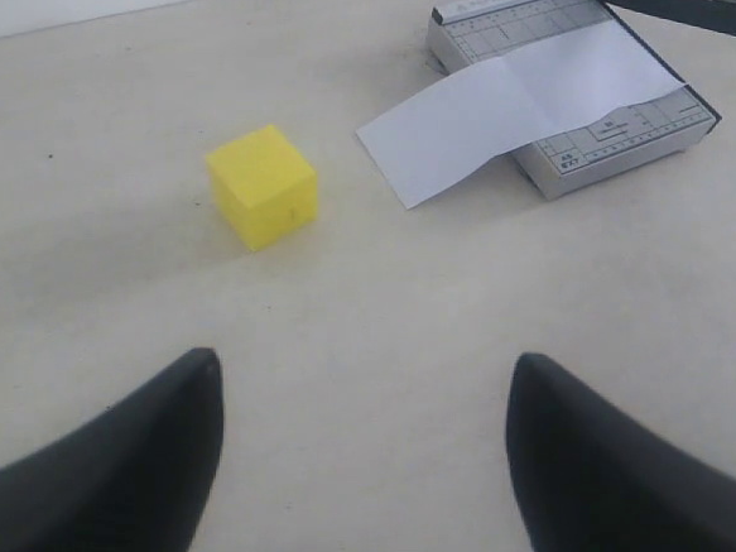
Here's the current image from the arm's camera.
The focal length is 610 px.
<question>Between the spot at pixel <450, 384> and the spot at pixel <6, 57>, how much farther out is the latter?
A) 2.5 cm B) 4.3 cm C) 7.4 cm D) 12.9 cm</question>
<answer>D)</answer>
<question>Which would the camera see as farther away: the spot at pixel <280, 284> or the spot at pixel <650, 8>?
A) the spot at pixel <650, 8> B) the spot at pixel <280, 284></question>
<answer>A)</answer>
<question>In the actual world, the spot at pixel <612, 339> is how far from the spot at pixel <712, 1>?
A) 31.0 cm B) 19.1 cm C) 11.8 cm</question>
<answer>A)</answer>
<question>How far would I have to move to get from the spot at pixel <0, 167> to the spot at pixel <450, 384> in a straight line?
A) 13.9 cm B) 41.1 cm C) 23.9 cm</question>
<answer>B)</answer>
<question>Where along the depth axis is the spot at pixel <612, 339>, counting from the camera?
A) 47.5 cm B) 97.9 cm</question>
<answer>A)</answer>
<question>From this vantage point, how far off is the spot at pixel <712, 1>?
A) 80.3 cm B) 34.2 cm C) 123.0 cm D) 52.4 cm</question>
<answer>D)</answer>
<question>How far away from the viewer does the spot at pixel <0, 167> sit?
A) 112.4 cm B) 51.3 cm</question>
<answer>B)</answer>
